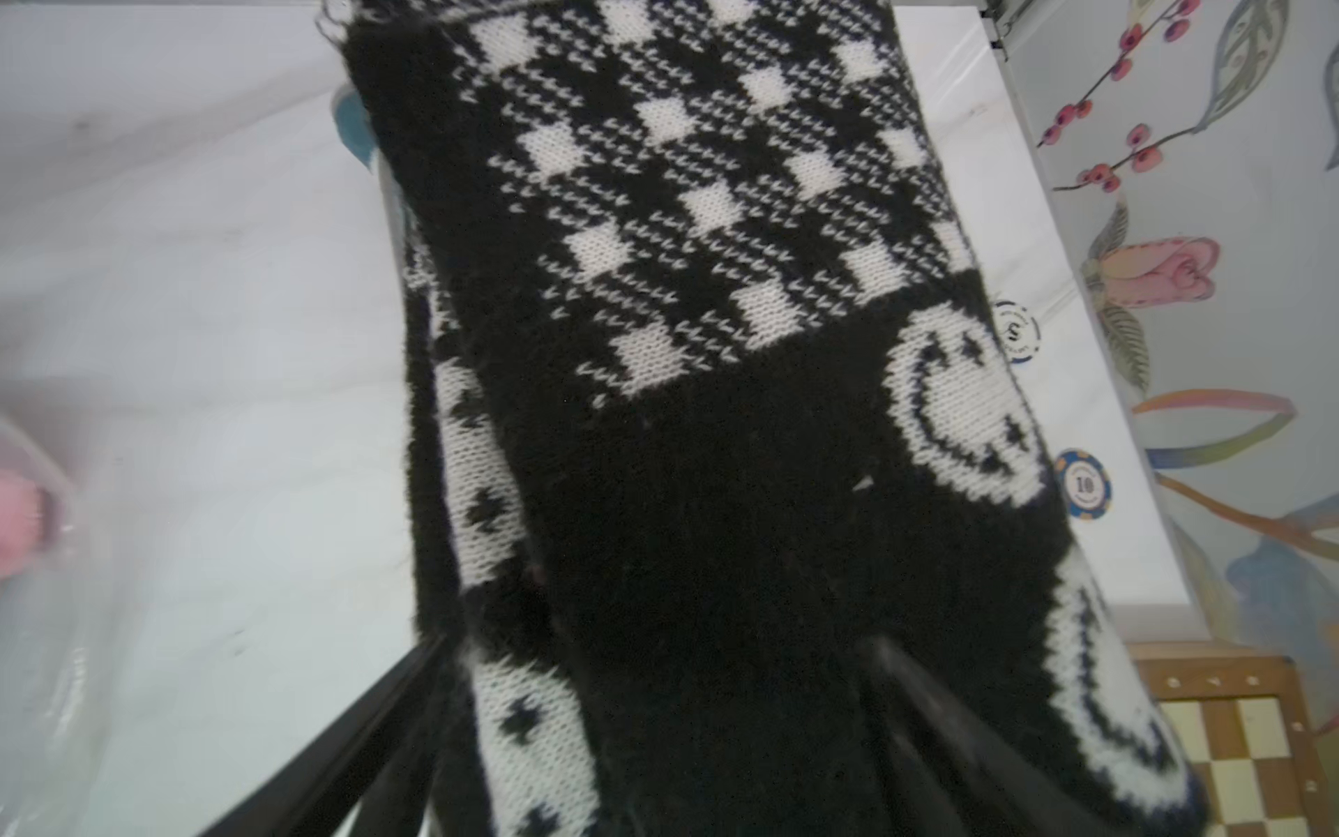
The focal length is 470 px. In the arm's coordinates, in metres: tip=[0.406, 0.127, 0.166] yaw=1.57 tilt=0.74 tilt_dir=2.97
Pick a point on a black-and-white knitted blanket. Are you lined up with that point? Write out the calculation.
Black-and-white knitted blanket: pixel (689, 217)
Where the gripper would land if lowered vertically: (641, 641)
Offset right in the picture ≈ 0.015 m
Offset up in the picture ≈ 0.119 m
Picture right, in the arm's axes = (cos(yaw), sin(yaw)) = (cos(1.57), sin(1.57)) = (0.001, 1.000)
Picture up, in the arm's axes = (-sin(yaw), cos(yaw)) = (-1.000, 0.001)
Move = offset right × picture right + offset up × picture up = 0.015 × (0.001, 1.000) + 0.119 × (-1.000, 0.001) = (-0.119, 0.015) m
Goal = tip + move = (0.406, 0.127) + (-0.119, 0.015) = (0.287, 0.142) m
Distance to move = √((-0.119)² + 0.015²) = 0.120 m
Lined up (within 0.02 m)? 0.120 ≥ 0.02, so no
